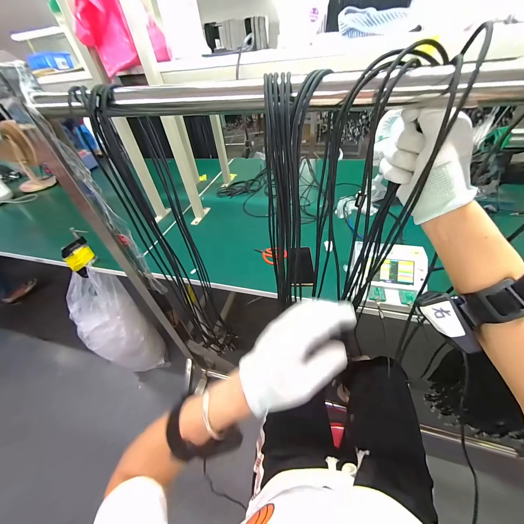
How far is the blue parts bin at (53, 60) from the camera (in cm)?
87.2
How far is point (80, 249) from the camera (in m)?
0.751
